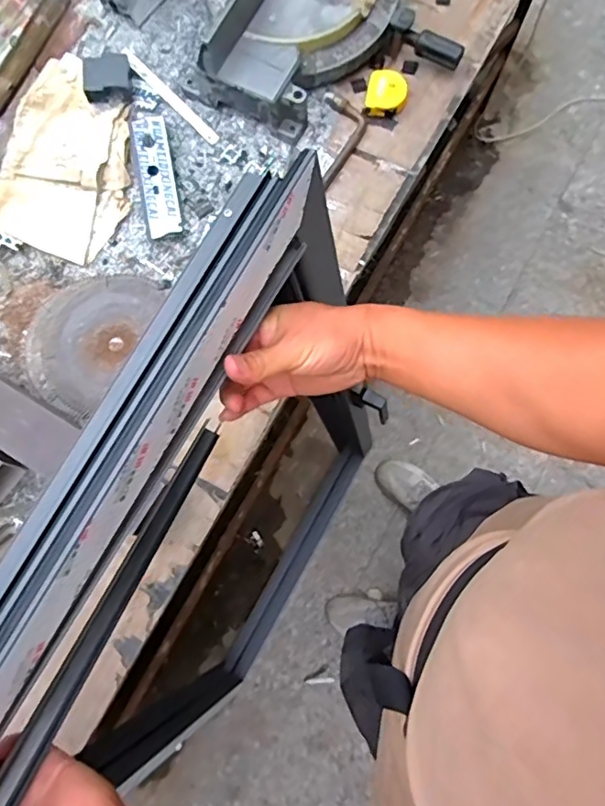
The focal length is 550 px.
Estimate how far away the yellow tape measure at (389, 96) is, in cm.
91.2
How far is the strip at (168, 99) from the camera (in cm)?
95.2
